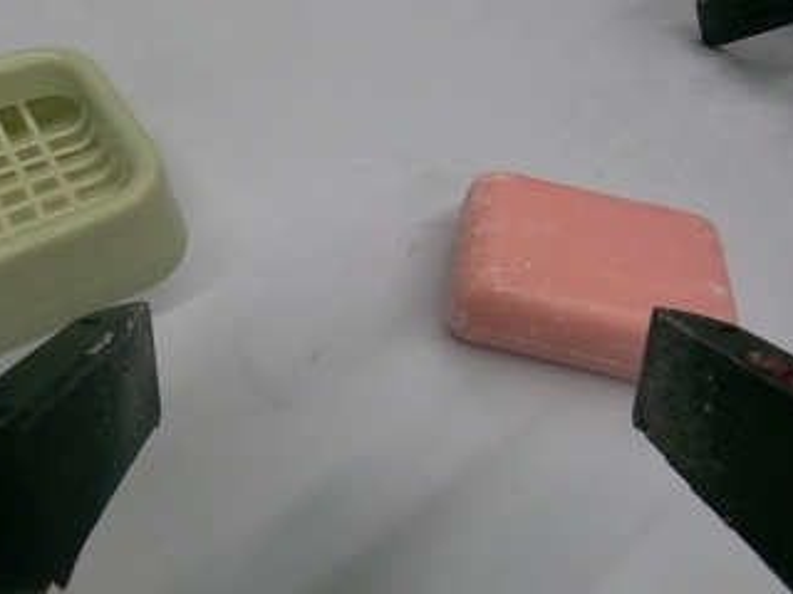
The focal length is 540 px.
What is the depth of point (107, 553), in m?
0.125
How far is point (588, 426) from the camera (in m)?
0.152
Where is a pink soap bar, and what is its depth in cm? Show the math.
Pixel: (573, 256)
Edges: (457, 251), (735, 313)
Span in the image = sqrt((735 - 457)^2 + (313 - 251)^2) = 285 px
Physical span ≈ 7.5 cm
Distance from the camera = focal length * physical span / span in the image = 540 * 7.5 / 285 = 14.2 cm
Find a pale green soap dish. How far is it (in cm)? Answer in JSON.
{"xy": [1, 223], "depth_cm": 15.6}
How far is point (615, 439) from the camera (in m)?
0.150
